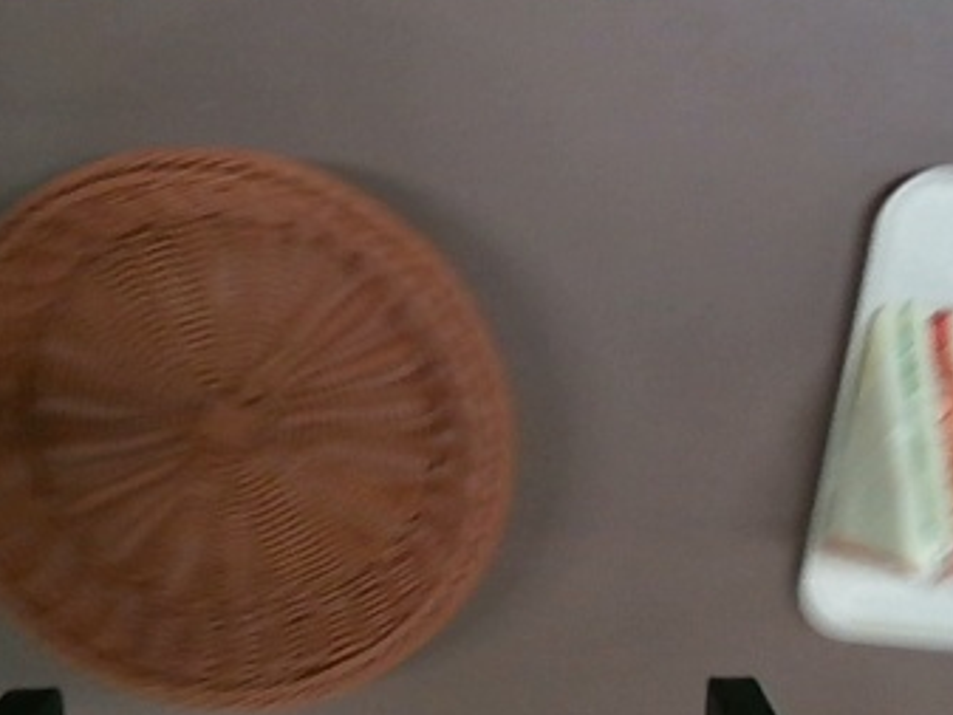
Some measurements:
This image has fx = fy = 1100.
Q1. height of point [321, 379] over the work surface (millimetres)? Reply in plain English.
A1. Its height is 16 mm.

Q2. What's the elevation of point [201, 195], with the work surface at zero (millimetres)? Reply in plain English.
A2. It's 37 mm up.

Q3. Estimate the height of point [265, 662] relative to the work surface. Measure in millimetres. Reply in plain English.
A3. Its height is 41 mm.

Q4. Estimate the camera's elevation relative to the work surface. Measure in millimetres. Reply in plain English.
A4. It's 562 mm up.

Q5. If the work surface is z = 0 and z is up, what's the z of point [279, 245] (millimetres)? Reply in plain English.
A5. It's 19 mm up.

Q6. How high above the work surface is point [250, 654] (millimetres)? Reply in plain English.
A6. It's 38 mm up.

